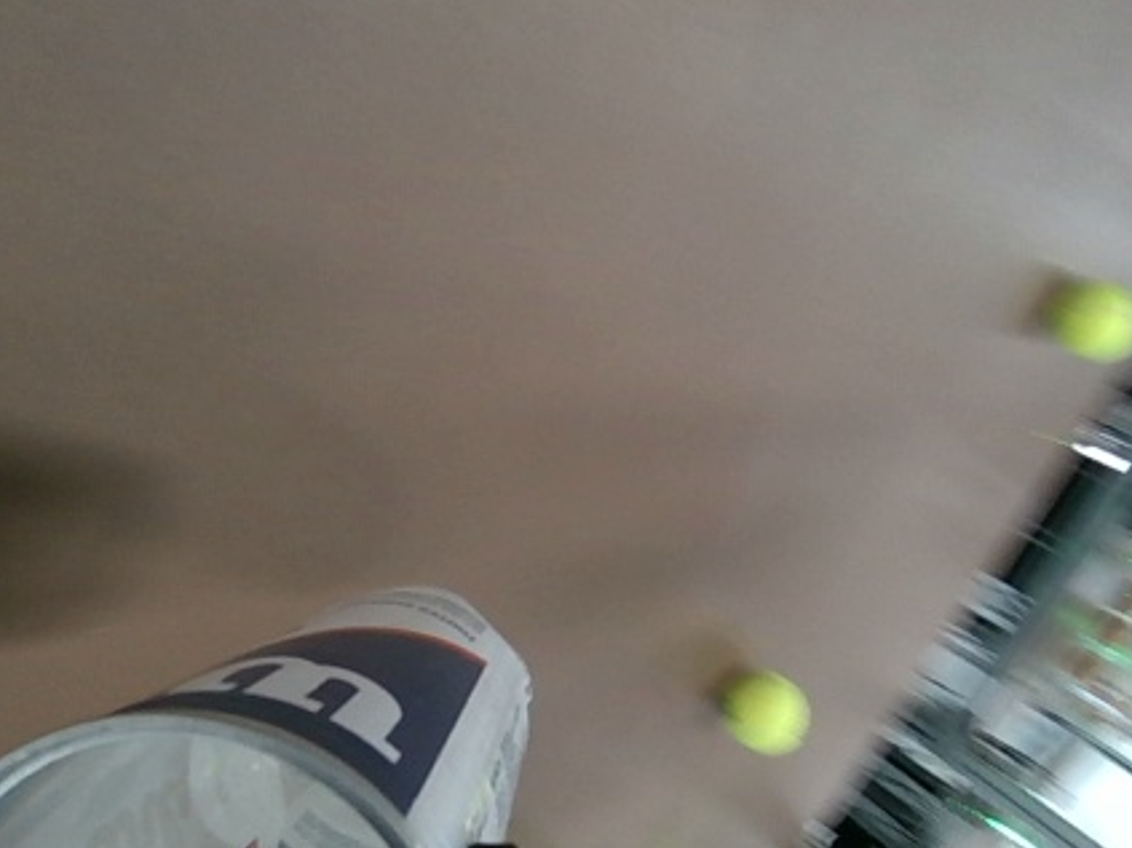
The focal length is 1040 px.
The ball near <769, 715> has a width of 2.9 inches.
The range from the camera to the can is 7.9 inches.
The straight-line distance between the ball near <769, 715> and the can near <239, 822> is 28.6 inches.
